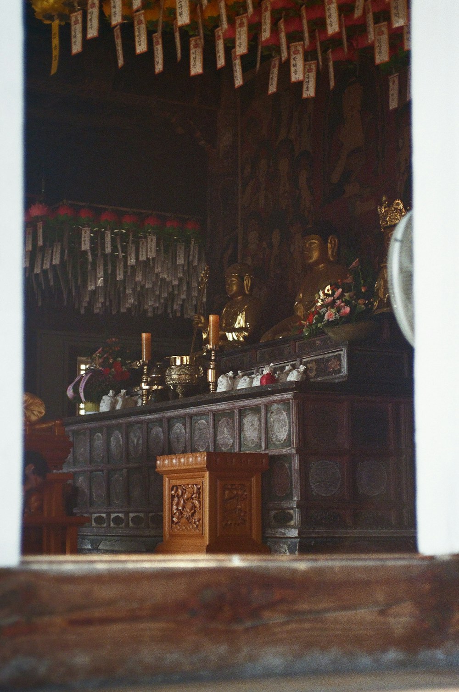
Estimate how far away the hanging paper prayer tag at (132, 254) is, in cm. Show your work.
Opposite edges: (131, 243), (131, 265)
True span ≈ 24.8 cm
Span in pixels = 265 - 243 = 22 px
Focal length ≈ 930 px
Distance = focal length · true span / span in pixels = 930 · 24.8 / 22 = 1048.4 cm
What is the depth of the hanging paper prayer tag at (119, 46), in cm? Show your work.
Opposite edges: (116, 26), (121, 67)
True span ≈ 27.4 cm
Span in pixels = √((121 - 116)² + (67 - 26)²) = 41 px
Distance = focal length · true span / span in pixels = 930 · 27.4 / 41 = 621.5 cm
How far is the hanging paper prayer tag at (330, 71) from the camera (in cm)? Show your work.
Opposite edges: (329, 49), (332, 89)
True span ≈ 26.8 cm
Span in pixels = √((332 - 329)² + (89 - 49)²) = 40 px
Distance = focal length · true span / span in pixels = 930 · 26.8 / 40 = 623.1 cm
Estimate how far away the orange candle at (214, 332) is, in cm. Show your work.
Opposite edges: (214, 314), (213, 349)
True span ≈ 25.8 cm
Span in pixels = √((214 - 213)² + (349 - 314)²) = 35 px
Distance = focal length · true span / span in pixels = 930 · 25.8 / 35 = 685.5 cm
